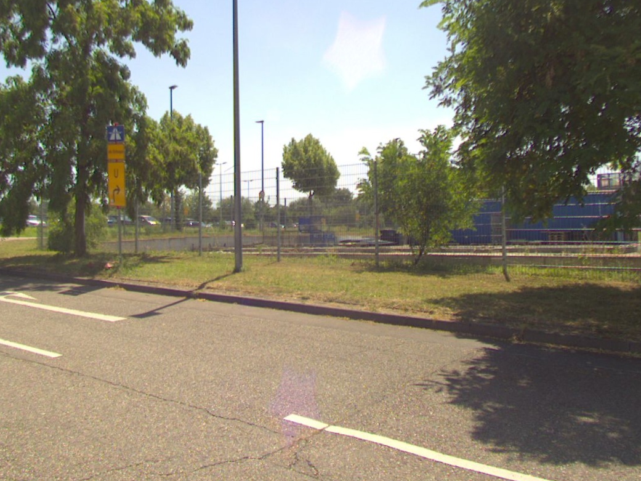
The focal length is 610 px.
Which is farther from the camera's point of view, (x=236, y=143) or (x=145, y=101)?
(x=145, y=101)

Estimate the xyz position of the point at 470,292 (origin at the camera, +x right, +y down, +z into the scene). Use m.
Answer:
(2.34, 0.80, 10.12)

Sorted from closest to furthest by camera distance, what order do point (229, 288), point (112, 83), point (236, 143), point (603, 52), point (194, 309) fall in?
point (603, 52)
point (194, 309)
point (229, 288)
point (236, 143)
point (112, 83)

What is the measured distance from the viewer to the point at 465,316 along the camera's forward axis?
8.26 m

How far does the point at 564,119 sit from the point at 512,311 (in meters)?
3.00

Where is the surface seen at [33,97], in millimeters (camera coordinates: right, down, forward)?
(-7366, -3571, 14910)

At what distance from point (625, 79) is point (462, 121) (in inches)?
175

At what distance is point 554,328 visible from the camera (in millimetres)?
7605

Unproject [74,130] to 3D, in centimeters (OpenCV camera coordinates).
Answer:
(-548, -238, 1307)

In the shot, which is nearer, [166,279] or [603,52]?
[603,52]

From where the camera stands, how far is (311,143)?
50189 millimetres

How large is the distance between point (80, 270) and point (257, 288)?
15.3 ft

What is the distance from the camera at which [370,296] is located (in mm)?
9934

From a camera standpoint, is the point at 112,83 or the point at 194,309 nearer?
the point at 194,309

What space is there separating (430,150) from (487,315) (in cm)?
491

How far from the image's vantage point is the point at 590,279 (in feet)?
38.2

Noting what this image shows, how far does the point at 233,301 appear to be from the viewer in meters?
9.80

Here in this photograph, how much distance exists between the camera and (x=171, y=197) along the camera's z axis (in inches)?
593

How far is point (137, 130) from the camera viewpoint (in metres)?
14.2

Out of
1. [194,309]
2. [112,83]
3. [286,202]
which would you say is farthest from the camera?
[112,83]

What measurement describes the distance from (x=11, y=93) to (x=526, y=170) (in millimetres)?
13991

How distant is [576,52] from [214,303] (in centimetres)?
592

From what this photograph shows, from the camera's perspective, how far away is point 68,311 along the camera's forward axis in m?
9.38
